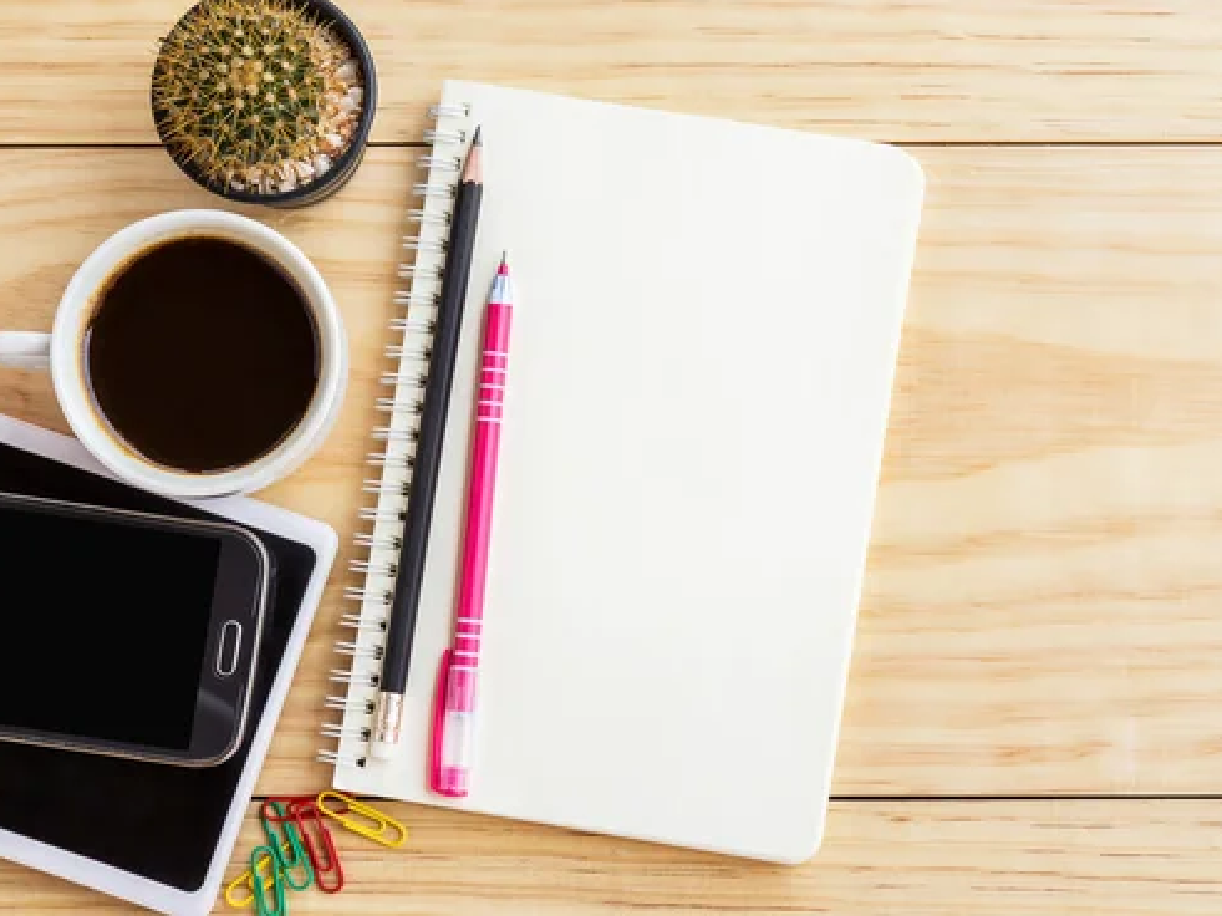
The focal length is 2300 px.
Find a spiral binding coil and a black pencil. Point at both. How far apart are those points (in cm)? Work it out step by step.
Spiral binding coil: at (394, 449), depth ≈ 67.6 cm
Black pencil: at (426, 451), depth ≈ 67.1 cm
Gap in the image plane ≈ 1.0 cm
Depth gap = 67.6 − 67.1 = 0.5 cm
Total distance = √(gap in the image plane² + depth gap²) = √(1.0² + 0.5²) = 1.1 cm
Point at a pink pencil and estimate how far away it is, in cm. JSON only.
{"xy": [476, 561], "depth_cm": 66.9}
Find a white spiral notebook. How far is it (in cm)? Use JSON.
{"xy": [648, 471], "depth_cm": 67.7}
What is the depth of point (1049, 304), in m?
0.688
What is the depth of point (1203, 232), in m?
0.690
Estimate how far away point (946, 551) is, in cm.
68.2
